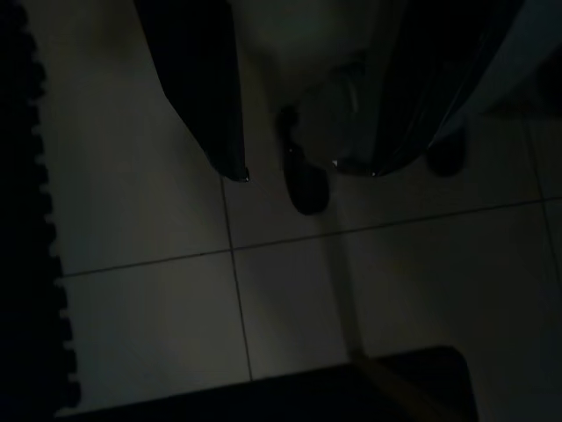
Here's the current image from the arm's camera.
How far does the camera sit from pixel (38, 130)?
Roughly 61.2 cm
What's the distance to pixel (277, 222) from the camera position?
Roughly 61.8 cm
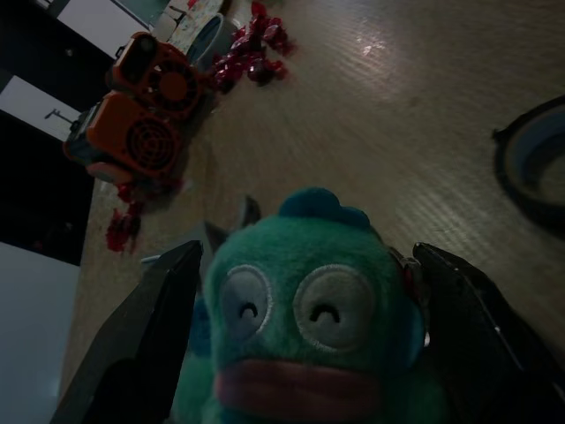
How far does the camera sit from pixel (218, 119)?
Roughly 32.1 cm
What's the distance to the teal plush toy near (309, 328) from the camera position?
Roughly 8.8 cm
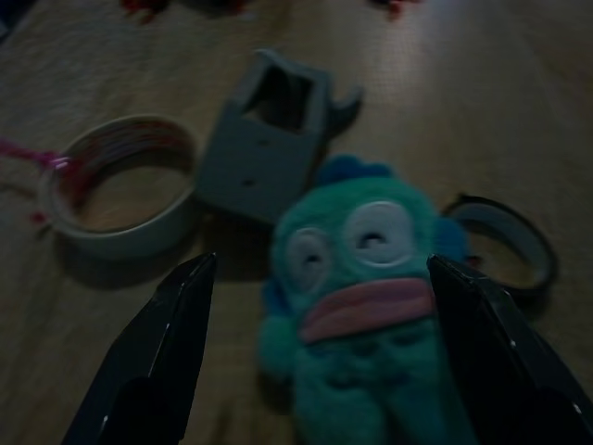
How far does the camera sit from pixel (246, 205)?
Roughly 16.1 cm
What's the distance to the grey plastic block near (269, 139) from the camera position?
Roughly 17.2 cm
